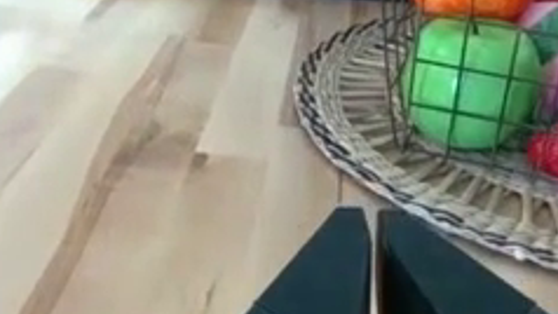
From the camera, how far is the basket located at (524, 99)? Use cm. 36.5 cm.
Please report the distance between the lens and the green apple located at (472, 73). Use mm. Close to 357 mm.
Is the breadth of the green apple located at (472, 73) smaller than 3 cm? no
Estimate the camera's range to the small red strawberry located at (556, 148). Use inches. Maybe 14.2 in.
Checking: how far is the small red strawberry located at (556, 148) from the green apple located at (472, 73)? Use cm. Best guess: 5.4 cm.
